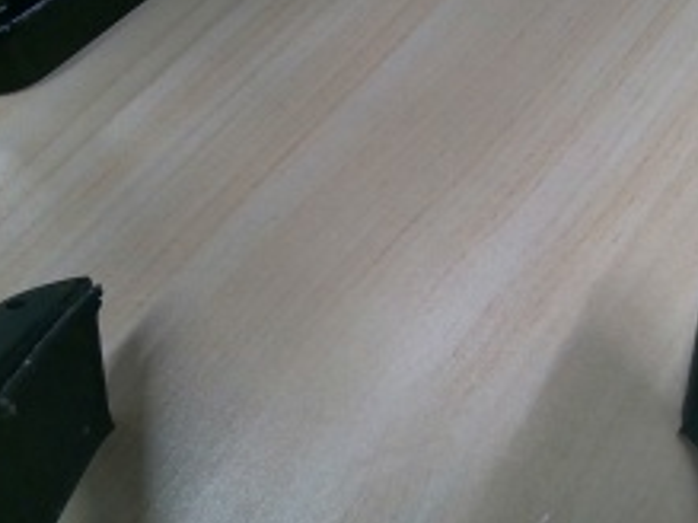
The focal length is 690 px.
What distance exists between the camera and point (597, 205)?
0.120 m

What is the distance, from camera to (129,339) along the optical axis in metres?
0.106

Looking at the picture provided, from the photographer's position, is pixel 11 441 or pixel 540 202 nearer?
pixel 11 441

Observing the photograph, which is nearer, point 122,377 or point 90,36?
point 122,377

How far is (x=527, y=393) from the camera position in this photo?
0.104m

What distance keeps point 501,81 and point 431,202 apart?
3.1cm

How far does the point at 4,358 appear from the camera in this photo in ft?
0.221

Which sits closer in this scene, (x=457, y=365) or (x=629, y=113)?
(x=457, y=365)

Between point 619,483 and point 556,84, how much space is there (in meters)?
0.074

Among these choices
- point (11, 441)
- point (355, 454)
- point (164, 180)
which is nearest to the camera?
point (11, 441)

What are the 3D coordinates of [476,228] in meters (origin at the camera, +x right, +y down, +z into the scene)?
(0.021, -0.006, 0.117)

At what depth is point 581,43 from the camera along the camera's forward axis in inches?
5.45

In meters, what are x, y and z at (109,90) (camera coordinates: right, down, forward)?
(-0.045, -0.032, 0.128)

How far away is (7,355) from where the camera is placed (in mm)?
68

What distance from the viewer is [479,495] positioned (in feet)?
0.318

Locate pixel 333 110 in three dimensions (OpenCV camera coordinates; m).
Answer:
(-0.003, -0.028, 0.128)

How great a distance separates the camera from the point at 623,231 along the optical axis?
4.65 inches

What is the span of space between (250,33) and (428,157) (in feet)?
0.146

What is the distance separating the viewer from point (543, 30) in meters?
0.140

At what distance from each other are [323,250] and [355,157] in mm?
20

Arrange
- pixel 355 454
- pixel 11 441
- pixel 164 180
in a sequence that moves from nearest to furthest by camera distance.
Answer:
pixel 11 441, pixel 355 454, pixel 164 180

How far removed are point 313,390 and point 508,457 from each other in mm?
30

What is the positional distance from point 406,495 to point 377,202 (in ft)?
0.159
